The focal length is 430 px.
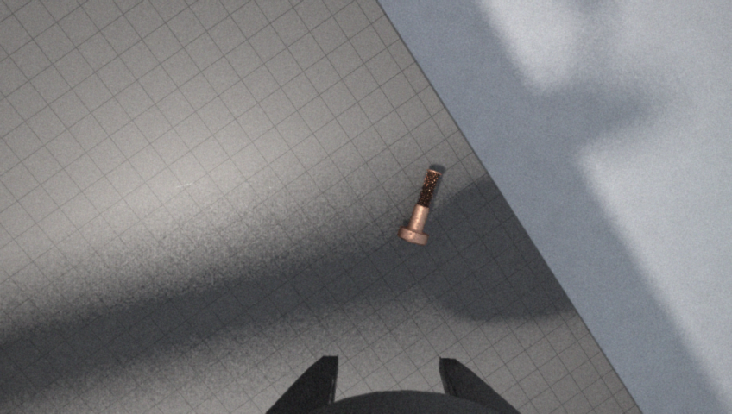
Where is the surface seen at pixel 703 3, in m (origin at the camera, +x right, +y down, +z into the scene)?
(0.770, -0.467, 0.982)

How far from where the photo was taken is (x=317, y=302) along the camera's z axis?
0.28 meters

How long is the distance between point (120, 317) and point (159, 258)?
0.04 m

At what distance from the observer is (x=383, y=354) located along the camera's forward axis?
0.928ft

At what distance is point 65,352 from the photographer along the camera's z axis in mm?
266

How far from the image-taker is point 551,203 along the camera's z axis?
1011 millimetres

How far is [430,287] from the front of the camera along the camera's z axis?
28.0 cm

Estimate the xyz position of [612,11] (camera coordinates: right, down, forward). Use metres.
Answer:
(0.555, -0.440, 0.968)

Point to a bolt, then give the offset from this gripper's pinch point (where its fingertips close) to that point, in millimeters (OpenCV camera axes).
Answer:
[420,212], offset (24, -61, 81)

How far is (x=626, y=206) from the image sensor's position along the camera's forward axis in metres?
1.03

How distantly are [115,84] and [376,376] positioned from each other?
0.24 metres

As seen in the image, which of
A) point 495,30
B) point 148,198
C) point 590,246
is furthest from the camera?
point 590,246

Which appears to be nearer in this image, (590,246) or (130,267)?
(130,267)

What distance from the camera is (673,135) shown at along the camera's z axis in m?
1.01

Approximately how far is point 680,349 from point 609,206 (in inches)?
16.68

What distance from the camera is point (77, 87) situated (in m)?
0.25

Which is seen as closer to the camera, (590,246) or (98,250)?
(98,250)

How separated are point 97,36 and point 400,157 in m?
0.19
